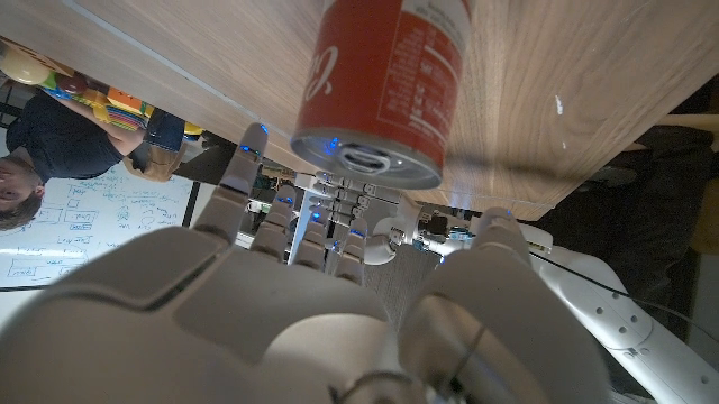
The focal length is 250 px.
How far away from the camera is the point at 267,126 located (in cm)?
45.1

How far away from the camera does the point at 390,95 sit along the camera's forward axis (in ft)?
0.273

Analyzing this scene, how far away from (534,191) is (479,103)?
29.1 centimetres

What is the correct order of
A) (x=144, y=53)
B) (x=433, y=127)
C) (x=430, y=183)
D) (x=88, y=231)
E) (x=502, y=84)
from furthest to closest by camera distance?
(x=88, y=231) > (x=144, y=53) > (x=502, y=84) > (x=430, y=183) > (x=433, y=127)

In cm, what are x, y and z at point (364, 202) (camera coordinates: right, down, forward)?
(1.7, -0.9, 42.8)

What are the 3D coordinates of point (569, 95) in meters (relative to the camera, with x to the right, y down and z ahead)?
(0.160, -0.077, 0.186)

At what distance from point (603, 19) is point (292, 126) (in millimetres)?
373

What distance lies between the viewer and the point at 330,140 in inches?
3.65

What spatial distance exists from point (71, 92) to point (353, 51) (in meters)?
0.900

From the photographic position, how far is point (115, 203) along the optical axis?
1558 millimetres

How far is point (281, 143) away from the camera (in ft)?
1.801

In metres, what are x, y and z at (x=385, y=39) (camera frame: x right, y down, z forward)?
(0.011, -0.053, 0.084)

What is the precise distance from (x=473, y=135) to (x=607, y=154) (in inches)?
5.00

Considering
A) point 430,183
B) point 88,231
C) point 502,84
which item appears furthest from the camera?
point 88,231

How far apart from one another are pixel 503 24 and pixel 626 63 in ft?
0.253

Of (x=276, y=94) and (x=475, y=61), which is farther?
(x=276, y=94)

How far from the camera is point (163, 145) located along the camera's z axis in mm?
666

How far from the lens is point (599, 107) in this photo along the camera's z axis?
0.618 feet

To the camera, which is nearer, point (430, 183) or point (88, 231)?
point (430, 183)

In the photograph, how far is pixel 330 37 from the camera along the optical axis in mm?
93

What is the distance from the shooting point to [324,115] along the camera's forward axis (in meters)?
0.088

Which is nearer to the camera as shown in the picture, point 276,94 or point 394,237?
point 276,94

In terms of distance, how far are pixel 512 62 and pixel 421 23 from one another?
4.77 inches
